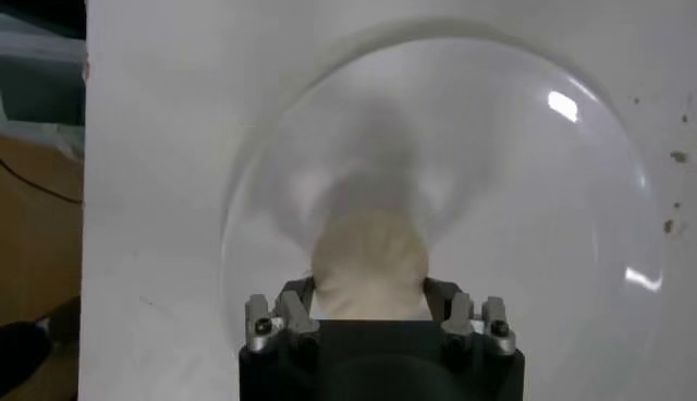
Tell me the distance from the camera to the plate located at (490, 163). 264 mm
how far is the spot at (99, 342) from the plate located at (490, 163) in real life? 313 mm
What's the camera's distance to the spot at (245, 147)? 253 mm
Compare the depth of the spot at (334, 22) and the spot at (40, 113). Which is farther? the spot at (40, 113)
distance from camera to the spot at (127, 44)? 240 mm
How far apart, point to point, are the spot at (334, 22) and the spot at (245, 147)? 109 mm
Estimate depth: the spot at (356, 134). 248 mm
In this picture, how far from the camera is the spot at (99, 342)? 255 mm
